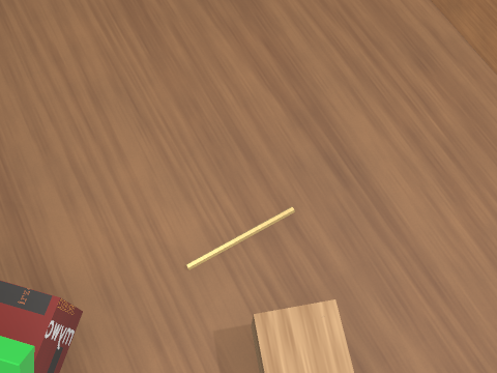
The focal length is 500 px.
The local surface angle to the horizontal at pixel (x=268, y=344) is 0 degrees.
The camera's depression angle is 67 degrees.
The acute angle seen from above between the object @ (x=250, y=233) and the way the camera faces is 56 degrees.
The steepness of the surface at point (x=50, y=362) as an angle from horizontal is 90 degrees.
